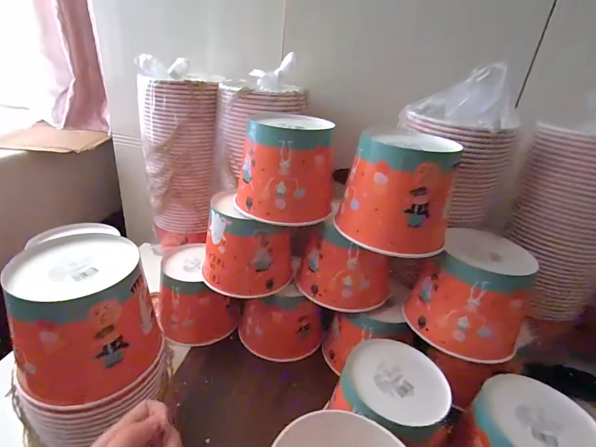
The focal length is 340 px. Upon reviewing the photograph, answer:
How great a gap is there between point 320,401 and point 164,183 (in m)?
0.521

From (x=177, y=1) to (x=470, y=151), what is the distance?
876 millimetres

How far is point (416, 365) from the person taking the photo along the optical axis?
498 millimetres

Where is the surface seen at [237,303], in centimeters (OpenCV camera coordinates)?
(-11.8, 15.4, 64.7)

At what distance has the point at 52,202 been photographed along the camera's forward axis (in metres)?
0.884

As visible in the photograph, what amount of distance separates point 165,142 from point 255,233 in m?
0.285

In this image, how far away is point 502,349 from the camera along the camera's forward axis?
497mm

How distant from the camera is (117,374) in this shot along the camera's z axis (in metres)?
0.377

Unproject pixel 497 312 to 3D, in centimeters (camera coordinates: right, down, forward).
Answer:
(27.3, 12.3, 48.4)

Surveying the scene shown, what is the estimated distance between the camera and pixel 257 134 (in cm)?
48.3

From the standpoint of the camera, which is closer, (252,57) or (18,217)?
(18,217)

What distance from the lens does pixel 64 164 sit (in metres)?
0.885

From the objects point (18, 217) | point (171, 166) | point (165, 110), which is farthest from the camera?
point (18, 217)

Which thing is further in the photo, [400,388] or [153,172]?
[153,172]

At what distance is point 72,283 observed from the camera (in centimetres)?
34.9

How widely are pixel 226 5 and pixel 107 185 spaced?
0.632 m

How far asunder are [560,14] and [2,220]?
1.209m

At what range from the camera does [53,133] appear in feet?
3.289

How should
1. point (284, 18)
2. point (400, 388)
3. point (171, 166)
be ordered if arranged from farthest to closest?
point (284, 18)
point (171, 166)
point (400, 388)

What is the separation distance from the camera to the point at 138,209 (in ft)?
3.453

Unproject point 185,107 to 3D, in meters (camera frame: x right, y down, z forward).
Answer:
(-0.212, -0.217, 0.620)

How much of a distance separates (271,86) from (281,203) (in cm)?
24.3
